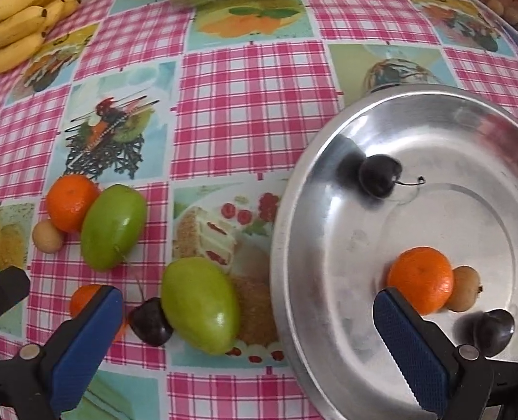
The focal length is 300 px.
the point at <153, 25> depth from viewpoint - 26.3 centimeters.
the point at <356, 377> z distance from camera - 14.2 centimeters.
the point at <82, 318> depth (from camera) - 7.9 centimeters.
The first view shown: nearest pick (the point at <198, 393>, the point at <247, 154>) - The point at <198, 393>.
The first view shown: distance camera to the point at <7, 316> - 17.1 centimeters.
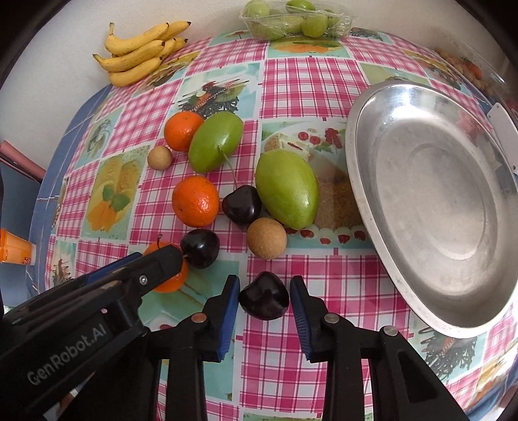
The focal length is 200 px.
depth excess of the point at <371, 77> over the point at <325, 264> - 3.3 centimeters.
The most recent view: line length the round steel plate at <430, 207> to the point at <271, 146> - 14.6 centimeters.
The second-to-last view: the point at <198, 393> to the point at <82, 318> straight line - 10.3 centimeters.
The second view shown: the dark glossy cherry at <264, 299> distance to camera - 10.7 centimeters.
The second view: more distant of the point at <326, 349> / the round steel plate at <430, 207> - The round steel plate at <430, 207>.
